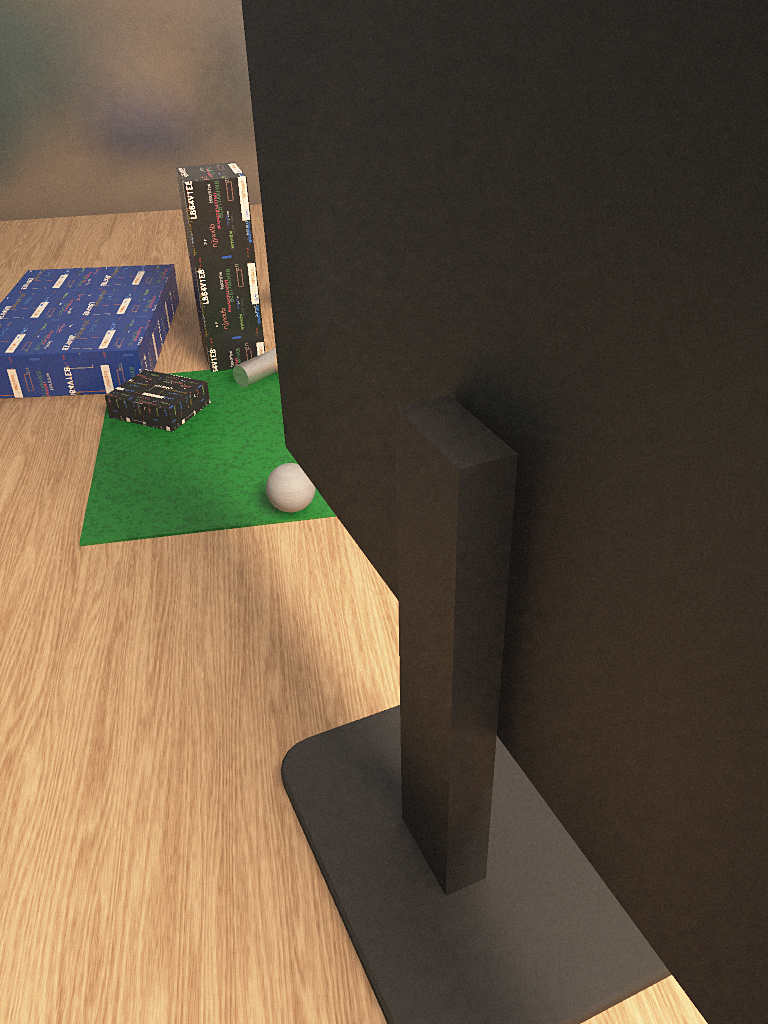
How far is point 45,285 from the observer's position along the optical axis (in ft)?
3.776

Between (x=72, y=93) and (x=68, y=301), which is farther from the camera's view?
(x=72, y=93)

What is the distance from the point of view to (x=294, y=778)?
53.5cm

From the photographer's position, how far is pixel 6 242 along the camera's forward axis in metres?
1.502

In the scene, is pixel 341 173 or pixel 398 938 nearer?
pixel 341 173

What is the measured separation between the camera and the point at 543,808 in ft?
1.682

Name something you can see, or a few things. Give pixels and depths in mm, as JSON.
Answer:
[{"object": "box", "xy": [84, 328], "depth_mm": 1024}]

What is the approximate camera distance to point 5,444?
91.1cm

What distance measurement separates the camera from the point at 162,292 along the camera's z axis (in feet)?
3.683

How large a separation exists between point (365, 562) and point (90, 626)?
22.4 cm

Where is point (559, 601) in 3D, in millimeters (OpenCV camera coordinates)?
(66, 34, 327)

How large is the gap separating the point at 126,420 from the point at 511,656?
674 mm

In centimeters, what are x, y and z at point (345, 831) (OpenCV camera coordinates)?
(-2.2, 18.5, 50.3)

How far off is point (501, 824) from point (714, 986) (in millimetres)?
214

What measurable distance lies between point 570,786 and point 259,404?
689 millimetres

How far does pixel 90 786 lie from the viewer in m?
0.545

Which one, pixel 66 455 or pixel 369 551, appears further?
pixel 66 455

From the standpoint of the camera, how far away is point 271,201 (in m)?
0.529
